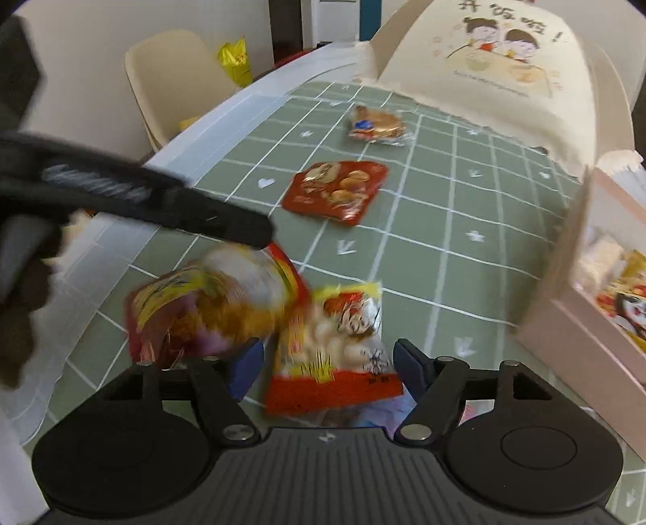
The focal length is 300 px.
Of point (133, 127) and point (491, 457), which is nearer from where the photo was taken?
point (491, 457)

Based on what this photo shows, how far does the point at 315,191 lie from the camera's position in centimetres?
23.8

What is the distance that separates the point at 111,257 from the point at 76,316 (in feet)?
0.210

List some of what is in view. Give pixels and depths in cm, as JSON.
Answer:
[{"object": "cream chair", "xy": [174, 77], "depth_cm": 78.7}]

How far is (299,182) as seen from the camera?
248 mm

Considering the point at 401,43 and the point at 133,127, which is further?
the point at 133,127

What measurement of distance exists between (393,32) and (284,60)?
302.1cm

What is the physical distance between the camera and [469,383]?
0.077m

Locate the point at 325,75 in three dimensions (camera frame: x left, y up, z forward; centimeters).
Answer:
(0.6, 35.6, 46.0)

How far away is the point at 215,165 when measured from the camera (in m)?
0.290

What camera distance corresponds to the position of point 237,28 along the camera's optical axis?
6.232ft

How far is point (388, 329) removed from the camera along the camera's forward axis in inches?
7.22

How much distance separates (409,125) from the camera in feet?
1.098

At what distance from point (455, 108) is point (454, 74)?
0.185 ft

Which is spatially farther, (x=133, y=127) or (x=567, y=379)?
(x=133, y=127)

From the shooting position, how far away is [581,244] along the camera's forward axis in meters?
0.136

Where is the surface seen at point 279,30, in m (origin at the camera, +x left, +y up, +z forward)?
(0.546, 2.678, 2.491)

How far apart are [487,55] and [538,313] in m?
0.398
